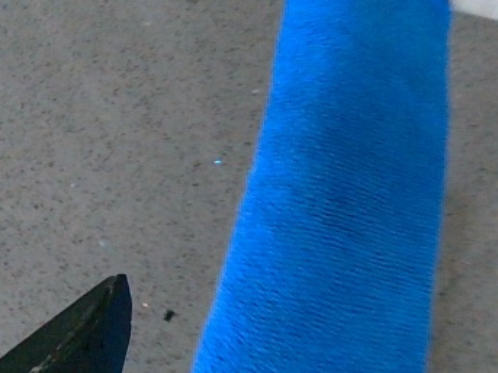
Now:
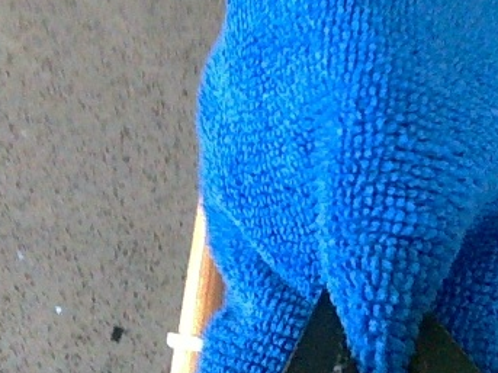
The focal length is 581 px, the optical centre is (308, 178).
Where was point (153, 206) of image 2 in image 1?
[210, 224]
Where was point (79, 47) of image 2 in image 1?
[170, 93]
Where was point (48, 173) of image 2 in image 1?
[133, 185]
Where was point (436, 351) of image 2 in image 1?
on the gripper
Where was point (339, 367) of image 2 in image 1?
on the gripper
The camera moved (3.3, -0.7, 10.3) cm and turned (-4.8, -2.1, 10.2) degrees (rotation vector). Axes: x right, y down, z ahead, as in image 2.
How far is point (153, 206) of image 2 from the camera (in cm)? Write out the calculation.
Same point in image 1: (210, 224)
Lens distortion: small
Corrected for the turn = (210, 224) rotated by (4.8, 2.1, -10.2) degrees = (237, 190)
Disparity in x = 237 - 153 = 84 px
Pixels from centre = 237 - 308 = -71 px
Depth = (focal length * move right - pixels from centre * move ahead) / disparity = (581 * 3.3 - (-71) * 10.3) / 84 = (1917.3 - (-731.3)) / 84 = 2648.6 / 84 = 31.5 cm
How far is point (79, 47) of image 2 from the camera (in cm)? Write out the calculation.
Same point in image 1: (170, 93)
Lens distortion: small
Corrected for the turn = (170, 93) rotated by (4.8, 2.1, -10.2) degrees = (173, 68)
Disparity in x = 173 - 79 = 94 px
Pixels from centre = 173 - 308 = -135 px
Depth = (focal length * move right - pixels from centre * move ahead) / disparity = (581 * 3.3 - (-135) * 10.3) / 94 = (1917.3 - (-1390.5)) / 94 = 3307.8 / 94 = 35.2 cm
